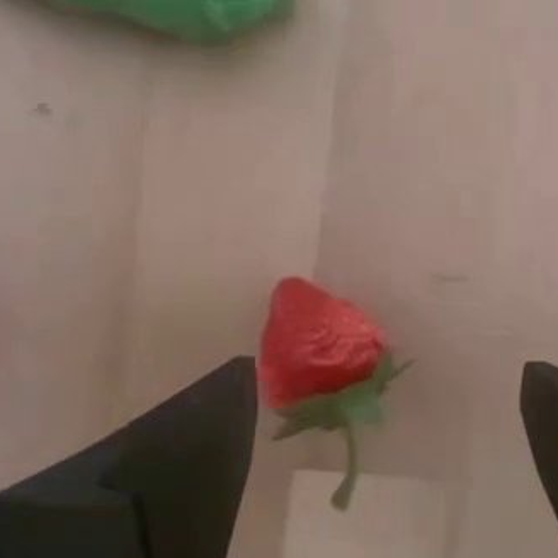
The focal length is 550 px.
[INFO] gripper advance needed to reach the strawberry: 0.016 meters
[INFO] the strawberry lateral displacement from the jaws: 0.012 meters left
